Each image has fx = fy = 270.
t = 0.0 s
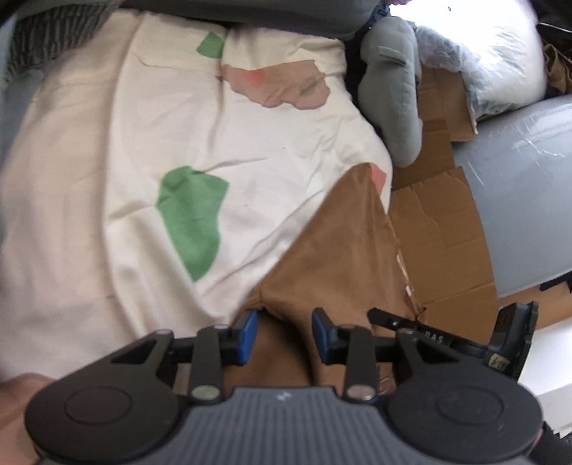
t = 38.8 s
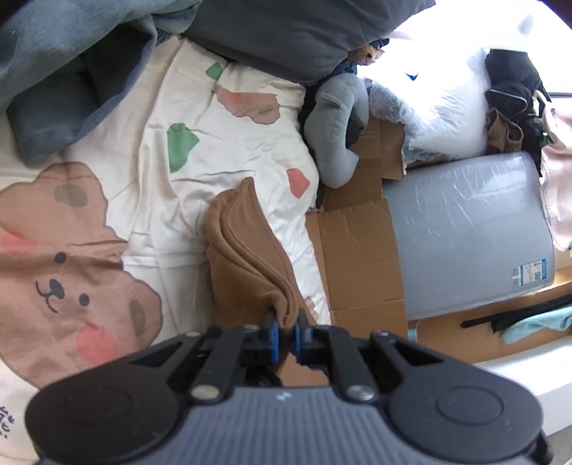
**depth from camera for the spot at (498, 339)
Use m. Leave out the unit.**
0.732

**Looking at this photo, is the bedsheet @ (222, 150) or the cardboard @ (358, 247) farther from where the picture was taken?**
cardboard

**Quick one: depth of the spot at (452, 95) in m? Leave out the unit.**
0.537

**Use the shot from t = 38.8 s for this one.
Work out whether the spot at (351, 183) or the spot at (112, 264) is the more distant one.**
spot at (351, 183)

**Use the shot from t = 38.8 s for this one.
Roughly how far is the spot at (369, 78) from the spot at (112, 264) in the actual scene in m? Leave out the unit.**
0.773

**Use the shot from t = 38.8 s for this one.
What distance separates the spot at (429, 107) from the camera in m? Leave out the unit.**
0.572

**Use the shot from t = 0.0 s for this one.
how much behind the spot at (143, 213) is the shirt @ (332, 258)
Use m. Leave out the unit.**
0.132

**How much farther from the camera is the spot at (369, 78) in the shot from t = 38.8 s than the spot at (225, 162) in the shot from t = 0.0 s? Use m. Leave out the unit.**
0.447

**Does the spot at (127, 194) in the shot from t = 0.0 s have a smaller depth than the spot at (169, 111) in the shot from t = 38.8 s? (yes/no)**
yes

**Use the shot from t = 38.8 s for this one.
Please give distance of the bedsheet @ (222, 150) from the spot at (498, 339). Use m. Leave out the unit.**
1.118

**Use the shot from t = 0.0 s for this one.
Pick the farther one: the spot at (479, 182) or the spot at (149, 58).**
spot at (479, 182)

